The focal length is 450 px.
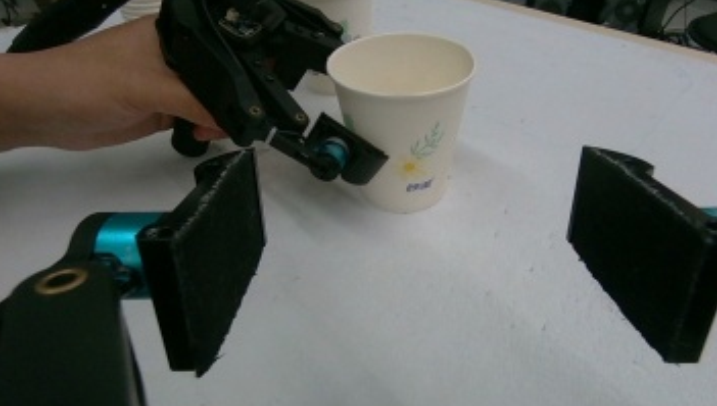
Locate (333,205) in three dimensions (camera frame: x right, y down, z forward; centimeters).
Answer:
(-1.4, 0.1, 26.2)

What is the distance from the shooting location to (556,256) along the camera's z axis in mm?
223

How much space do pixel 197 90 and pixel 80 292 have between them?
16.7 centimetres

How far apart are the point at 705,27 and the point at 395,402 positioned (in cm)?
115.4

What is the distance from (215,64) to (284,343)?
0.128m

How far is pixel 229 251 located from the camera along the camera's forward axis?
9.0 centimetres

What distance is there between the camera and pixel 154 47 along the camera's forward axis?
22.5 cm

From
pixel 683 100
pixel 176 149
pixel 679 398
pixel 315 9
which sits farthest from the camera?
pixel 683 100

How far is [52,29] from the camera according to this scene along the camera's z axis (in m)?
0.250

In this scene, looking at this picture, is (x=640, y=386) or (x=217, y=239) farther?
(x=640, y=386)

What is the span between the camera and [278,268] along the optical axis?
0.229 m

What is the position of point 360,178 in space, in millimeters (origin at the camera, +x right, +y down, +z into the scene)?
(1, -12, 225)

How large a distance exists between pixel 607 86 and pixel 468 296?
243 millimetres

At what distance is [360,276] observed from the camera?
0.222m

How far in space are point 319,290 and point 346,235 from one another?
0.038m

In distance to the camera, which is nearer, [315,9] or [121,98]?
[121,98]

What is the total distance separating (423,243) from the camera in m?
0.235

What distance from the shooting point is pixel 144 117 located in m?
0.240

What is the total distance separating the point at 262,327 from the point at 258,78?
116mm

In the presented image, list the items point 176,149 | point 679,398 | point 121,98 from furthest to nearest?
1. point 176,149
2. point 121,98
3. point 679,398

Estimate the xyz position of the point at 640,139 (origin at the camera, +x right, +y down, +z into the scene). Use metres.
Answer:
(0.192, -0.043, 0.290)

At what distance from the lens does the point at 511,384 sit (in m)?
0.177

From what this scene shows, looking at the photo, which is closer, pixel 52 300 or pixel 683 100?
pixel 52 300
